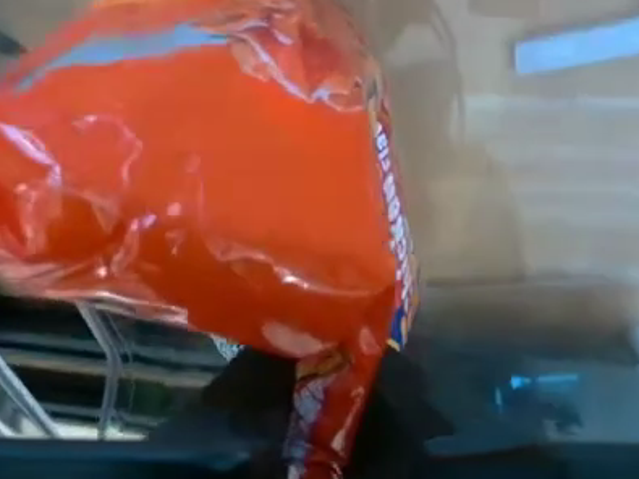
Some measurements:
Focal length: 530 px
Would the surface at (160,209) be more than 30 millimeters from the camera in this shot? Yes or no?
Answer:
yes
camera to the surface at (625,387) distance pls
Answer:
around 212 millimeters
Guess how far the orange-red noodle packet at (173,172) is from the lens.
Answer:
around 65 millimeters
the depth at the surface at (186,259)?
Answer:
around 64 millimeters
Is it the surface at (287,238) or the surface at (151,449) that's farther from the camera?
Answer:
the surface at (287,238)
